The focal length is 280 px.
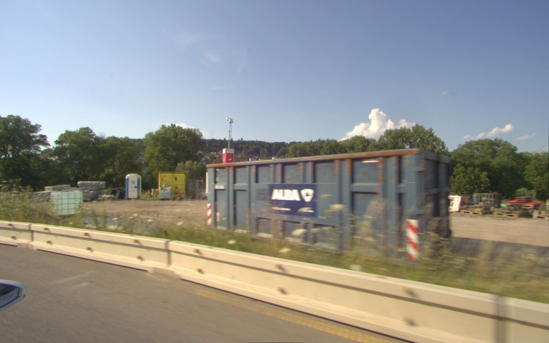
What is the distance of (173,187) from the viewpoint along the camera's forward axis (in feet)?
90.2

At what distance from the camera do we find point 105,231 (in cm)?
515

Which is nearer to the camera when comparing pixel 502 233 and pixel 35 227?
pixel 35 227

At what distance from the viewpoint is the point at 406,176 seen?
5.16 meters

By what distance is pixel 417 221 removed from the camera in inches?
197

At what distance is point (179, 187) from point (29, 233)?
2196 centimetres

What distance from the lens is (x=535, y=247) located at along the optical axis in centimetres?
769

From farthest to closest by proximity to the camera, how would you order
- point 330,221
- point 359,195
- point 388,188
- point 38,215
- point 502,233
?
point 502,233 > point 38,215 > point 330,221 > point 359,195 > point 388,188

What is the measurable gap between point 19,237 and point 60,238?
1531 millimetres

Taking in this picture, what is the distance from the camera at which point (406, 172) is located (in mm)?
5136

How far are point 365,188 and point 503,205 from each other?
61.4 feet

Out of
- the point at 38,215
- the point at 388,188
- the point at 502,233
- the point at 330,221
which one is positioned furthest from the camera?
the point at 502,233

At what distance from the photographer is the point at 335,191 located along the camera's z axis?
6.11 meters

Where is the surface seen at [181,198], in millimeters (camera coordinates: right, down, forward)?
(-9159, 2060, 27470)

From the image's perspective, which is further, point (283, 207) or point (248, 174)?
point (248, 174)

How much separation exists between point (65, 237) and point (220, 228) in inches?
162

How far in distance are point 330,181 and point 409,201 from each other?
1709 mm

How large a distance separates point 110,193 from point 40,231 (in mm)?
22665

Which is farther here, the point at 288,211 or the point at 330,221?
the point at 288,211

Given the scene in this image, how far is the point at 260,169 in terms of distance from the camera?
305 inches

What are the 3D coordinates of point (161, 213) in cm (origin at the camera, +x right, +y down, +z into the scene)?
(-598, 187, 1475)

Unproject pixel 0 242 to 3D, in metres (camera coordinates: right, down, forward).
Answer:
(-6.31, 1.45, 6.46)

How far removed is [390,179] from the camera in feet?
17.7
